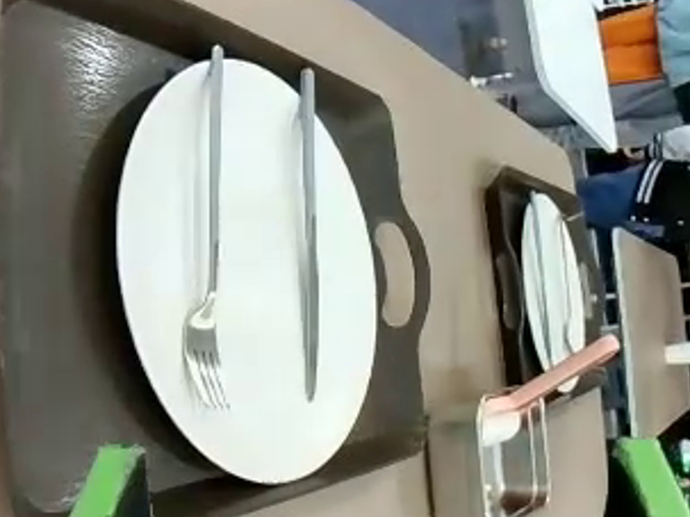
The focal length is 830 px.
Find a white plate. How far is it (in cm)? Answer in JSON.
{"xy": [276, 436], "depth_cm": 48.8}
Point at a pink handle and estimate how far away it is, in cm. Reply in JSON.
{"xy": [602, 351], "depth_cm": 71.2}
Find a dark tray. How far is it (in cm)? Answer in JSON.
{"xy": [89, 39], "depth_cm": 41.9}
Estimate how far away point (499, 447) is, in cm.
81.1
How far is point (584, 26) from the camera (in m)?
1.705
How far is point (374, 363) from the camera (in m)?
0.623
